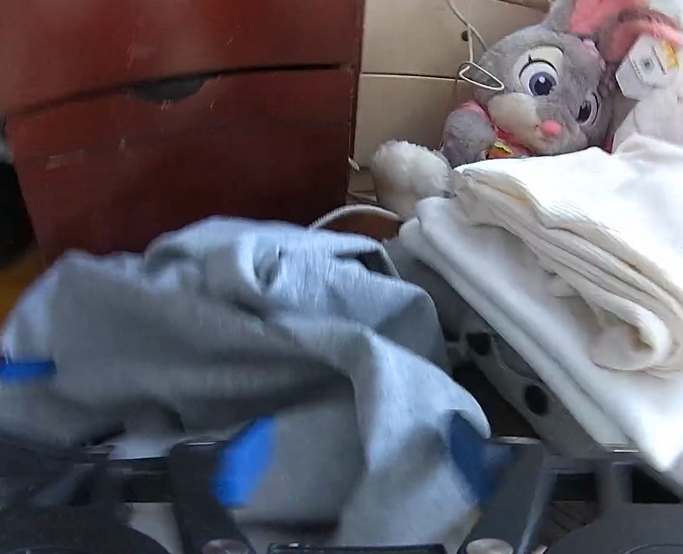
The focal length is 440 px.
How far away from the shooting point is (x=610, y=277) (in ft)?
0.61

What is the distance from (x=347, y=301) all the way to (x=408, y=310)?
35 millimetres

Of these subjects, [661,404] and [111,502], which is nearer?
[111,502]

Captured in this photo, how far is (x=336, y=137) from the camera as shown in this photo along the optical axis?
1.576 feet

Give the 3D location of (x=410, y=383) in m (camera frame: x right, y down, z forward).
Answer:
(0.028, 0.043, 0.179)

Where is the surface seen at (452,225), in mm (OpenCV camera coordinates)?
(68, -33, 277)

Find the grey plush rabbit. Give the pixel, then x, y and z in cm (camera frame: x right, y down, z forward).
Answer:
(538,90), at (25.5, -25.1, 52.7)

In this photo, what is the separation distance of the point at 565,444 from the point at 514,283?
0.10 meters

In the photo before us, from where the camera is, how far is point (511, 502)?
6.5 centimetres

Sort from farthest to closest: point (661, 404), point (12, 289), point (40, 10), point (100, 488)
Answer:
point (12, 289) → point (40, 10) → point (661, 404) → point (100, 488)

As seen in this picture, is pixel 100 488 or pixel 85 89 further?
pixel 85 89

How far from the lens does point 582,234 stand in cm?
19.9

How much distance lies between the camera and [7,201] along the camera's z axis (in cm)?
56.4

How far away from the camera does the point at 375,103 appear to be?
25.95 inches

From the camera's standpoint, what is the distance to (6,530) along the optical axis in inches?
1.89

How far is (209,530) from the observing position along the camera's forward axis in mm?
58

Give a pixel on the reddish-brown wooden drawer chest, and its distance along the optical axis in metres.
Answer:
(170, 84), 0.380 metres

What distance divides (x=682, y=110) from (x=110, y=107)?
61.8 cm

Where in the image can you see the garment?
(243,337)

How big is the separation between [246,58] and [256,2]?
5.6 centimetres
